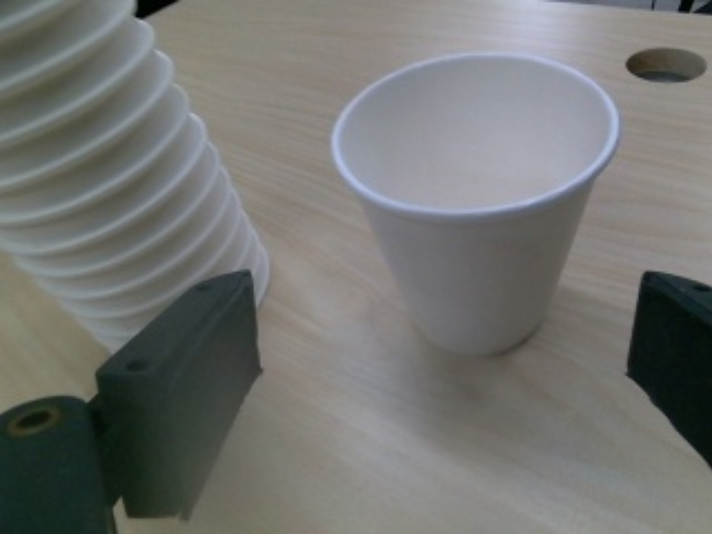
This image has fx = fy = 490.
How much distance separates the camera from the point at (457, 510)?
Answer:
160 millimetres.
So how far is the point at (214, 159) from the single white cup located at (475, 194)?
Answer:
111 millimetres.
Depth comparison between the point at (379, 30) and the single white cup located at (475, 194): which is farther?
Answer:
The point at (379, 30).
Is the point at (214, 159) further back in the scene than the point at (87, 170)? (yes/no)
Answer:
Yes.
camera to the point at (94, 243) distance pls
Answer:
175 millimetres.
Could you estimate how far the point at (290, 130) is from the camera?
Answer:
343 millimetres.
